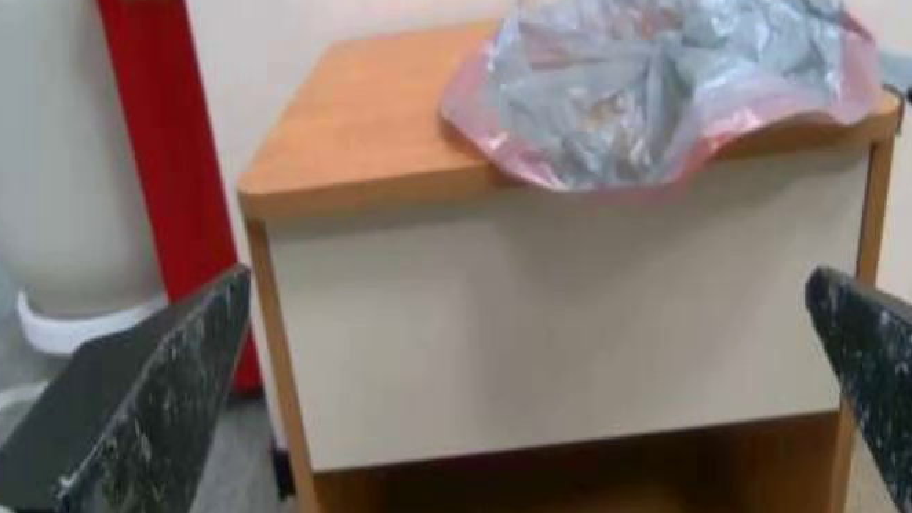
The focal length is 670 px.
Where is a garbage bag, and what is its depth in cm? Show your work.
Location: (610, 87)
Edges: (450, 124), (866, 30)
Size in pixels = sqrt((866 - 450)**2 + (124 - 30)**2) = 426 px
Actual size ~ 26.4 cm
Distance = focal length * actual size / size in pixels = 670 * 26.4 / 426 = 41.5 cm
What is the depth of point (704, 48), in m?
0.394
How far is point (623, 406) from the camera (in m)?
0.448
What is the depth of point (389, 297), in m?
0.420
